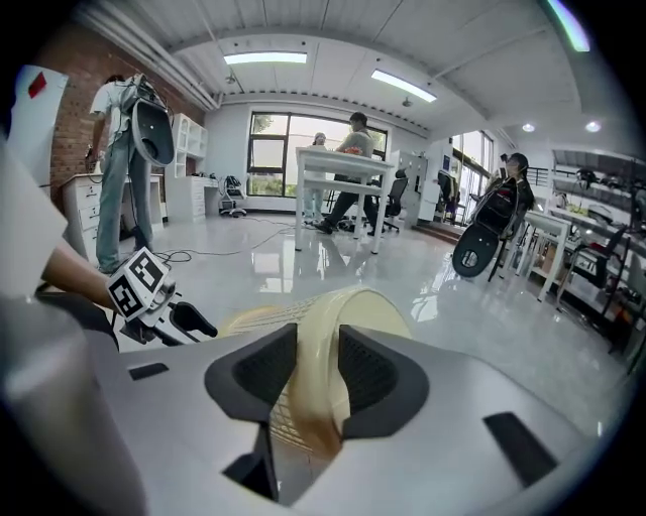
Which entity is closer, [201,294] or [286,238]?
[201,294]

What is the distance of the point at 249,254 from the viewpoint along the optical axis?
1071 millimetres

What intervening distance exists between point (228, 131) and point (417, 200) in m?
4.92

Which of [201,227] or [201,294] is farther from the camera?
[201,227]

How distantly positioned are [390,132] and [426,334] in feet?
15.14

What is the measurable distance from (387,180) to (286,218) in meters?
2.13

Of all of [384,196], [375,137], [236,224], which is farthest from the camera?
[375,137]

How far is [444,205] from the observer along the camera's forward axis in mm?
3594

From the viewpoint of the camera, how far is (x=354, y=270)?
0.99 m

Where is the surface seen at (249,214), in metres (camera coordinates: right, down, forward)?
(-1.543, -0.867, 3.188)

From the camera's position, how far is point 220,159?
112.99 inches

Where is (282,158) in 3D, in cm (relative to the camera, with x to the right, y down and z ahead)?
(-90.9, -233.1, 337.1)

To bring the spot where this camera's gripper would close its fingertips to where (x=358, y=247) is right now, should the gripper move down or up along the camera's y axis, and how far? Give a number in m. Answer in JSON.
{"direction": "up", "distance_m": 0.108}

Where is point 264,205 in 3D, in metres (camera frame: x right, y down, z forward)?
(-1.302, -1.157, 3.484)

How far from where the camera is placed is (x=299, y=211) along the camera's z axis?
1.16m

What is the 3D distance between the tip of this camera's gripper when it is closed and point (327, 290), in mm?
646

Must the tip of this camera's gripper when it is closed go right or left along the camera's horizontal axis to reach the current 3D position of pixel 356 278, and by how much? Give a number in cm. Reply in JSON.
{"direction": "right", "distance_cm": 23.2}

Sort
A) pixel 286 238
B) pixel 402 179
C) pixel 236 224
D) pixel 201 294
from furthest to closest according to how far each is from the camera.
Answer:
pixel 402 179, pixel 236 224, pixel 286 238, pixel 201 294

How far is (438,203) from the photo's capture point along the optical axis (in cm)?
359.0

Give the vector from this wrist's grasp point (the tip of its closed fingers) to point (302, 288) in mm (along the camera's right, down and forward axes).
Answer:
(-75, 123, 626)

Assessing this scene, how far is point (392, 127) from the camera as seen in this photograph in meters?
3.09

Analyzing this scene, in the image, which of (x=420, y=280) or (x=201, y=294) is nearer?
(x=201, y=294)

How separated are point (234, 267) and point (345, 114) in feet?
13.87

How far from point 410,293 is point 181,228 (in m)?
2.59

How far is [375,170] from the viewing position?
1.14m

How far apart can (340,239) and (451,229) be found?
2.98m

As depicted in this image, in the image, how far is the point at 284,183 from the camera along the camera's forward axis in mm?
3599
